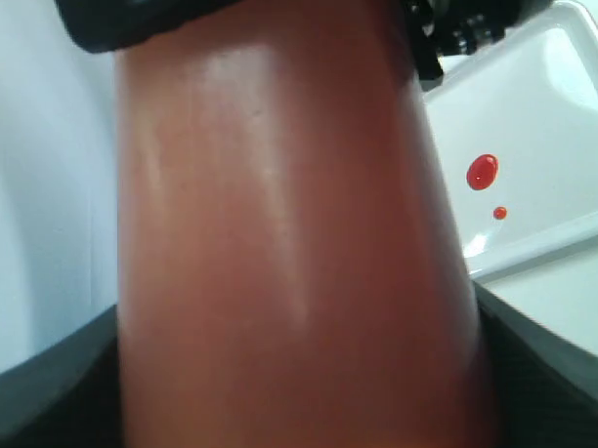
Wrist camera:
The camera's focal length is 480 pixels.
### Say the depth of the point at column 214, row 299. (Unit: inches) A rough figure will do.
3 in

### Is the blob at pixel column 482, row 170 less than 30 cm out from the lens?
no

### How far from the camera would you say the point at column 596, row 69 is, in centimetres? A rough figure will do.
36 cm

